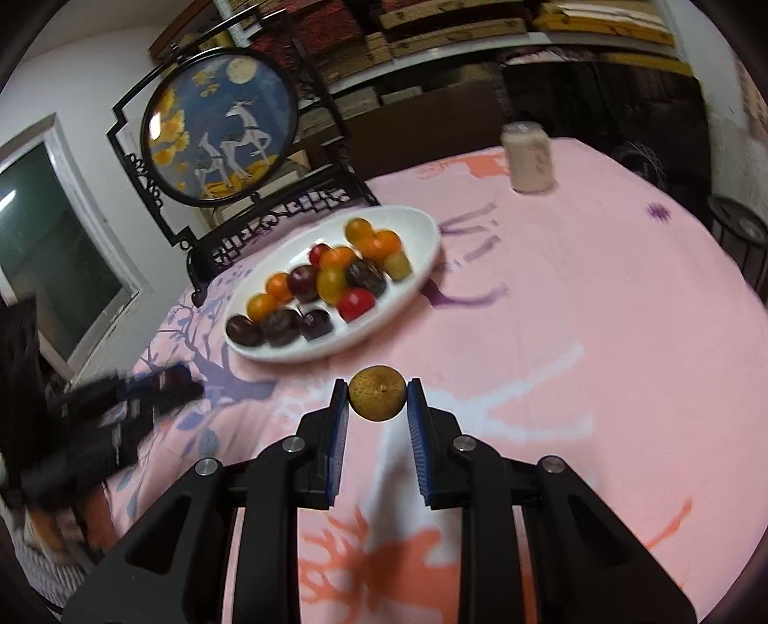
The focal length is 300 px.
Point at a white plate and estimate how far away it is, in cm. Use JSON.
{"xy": [417, 228], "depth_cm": 31.9}
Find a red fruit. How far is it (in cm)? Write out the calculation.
Pixel: (355, 302)
Edges: (339, 312), (370, 292)
Apparent size = sqrt((370 - 339)^2 + (312 - 292)^2) = 37 px
Physical size ≈ 3.1 cm
Depth = focal length * physical size / apparent size = 300 * 3.1 / 37 = 25.1 cm
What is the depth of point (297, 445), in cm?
7.6
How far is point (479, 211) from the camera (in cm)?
34.2
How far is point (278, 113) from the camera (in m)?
0.405
